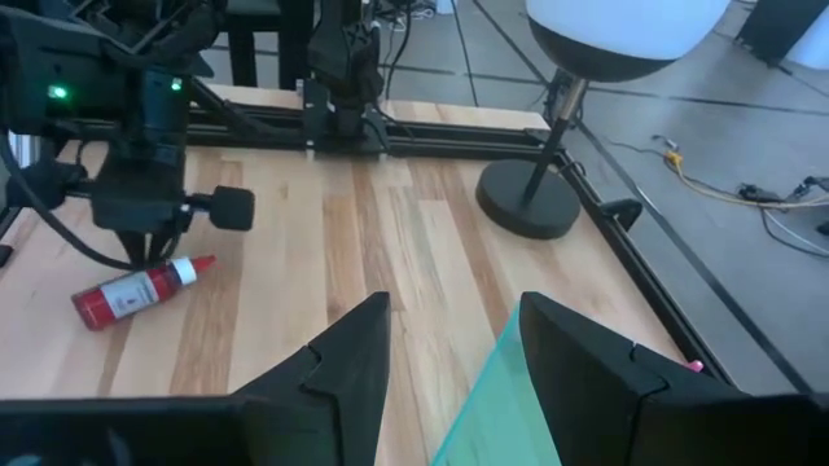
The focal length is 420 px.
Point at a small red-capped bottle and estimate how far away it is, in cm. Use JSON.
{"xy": [113, 299], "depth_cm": 36.6}
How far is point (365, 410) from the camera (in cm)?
7.7
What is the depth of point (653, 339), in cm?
49.3
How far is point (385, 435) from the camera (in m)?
0.36
